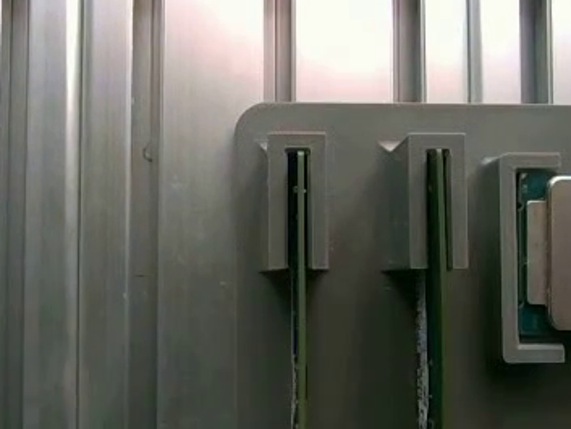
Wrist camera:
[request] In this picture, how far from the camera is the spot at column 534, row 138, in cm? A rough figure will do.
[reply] 19
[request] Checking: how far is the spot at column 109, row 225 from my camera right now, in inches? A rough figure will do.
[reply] 7
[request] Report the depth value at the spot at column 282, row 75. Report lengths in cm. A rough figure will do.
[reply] 20
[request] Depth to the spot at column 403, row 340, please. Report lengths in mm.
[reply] 184
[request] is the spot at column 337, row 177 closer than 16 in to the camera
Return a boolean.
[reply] true
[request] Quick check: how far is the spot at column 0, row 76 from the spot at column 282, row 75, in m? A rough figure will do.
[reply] 0.09
